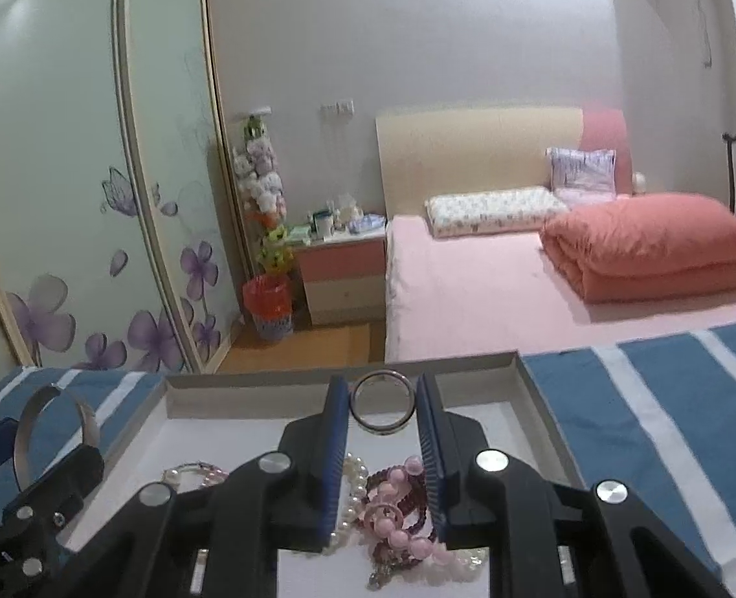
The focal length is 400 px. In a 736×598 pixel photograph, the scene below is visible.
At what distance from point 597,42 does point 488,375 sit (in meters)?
2.40

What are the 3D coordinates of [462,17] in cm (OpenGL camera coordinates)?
(49.8, 152.4, -171.4)

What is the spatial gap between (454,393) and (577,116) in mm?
2135

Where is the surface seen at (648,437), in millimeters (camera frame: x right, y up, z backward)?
(203, -103, -224)

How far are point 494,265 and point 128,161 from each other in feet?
4.72

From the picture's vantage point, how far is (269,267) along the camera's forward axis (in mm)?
2104

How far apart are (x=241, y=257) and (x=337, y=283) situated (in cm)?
66.6

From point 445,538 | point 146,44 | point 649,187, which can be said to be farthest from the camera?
point 649,187

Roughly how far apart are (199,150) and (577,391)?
1.99m

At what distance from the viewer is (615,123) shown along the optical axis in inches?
70.12

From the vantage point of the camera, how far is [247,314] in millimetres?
2244

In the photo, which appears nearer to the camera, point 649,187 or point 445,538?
point 445,538

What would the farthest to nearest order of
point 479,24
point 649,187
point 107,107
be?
point 649,187, point 479,24, point 107,107

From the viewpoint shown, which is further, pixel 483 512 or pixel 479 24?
pixel 479 24

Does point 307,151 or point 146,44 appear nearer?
point 146,44

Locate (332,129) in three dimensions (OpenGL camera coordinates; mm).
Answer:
(-198, 916, -2011)

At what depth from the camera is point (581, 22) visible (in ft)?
5.35

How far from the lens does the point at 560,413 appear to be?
27.3 cm

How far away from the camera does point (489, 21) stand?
1.71 metres

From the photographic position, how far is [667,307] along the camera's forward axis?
3.014 feet

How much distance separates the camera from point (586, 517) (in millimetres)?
63

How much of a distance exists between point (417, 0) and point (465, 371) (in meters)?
2.17

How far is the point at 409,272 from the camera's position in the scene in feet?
4.65
